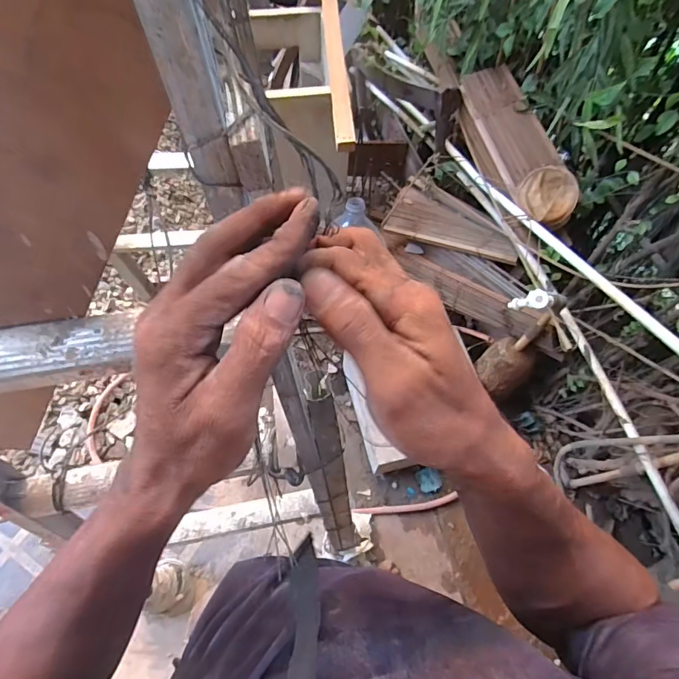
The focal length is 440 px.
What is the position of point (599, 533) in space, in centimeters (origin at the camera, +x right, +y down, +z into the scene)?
(17.7, 13.2, 30.3)

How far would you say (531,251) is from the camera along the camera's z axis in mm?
1185

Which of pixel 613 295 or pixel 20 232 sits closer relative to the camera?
pixel 20 232

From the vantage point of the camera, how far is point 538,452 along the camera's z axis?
157.0 centimetres

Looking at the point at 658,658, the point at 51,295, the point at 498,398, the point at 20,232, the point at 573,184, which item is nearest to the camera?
the point at 658,658

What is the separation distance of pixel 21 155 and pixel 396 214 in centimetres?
139.4

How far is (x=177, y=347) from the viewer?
0.190 meters

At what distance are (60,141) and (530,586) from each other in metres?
0.425

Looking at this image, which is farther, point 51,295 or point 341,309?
point 51,295

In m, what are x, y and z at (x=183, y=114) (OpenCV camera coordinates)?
(-0.083, -0.120, 0.238)

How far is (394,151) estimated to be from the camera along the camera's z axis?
1916 millimetres

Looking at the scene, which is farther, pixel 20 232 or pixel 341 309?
pixel 20 232

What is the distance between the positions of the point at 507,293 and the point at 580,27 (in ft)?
2.254

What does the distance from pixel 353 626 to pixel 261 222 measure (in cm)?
27.8

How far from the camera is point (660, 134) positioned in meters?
1.069

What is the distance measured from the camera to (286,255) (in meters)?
0.193

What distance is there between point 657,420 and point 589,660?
3.877ft

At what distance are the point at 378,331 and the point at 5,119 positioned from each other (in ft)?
0.858

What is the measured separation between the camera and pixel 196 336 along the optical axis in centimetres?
19.3

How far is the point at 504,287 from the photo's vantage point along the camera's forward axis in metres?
1.402

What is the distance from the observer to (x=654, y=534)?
1.467 meters

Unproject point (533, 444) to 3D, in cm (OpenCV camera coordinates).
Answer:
(68.6, 37.1, 157.2)

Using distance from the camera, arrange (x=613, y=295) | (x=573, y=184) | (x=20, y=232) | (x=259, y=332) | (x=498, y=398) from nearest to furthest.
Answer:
1. (x=259, y=332)
2. (x=20, y=232)
3. (x=613, y=295)
4. (x=573, y=184)
5. (x=498, y=398)
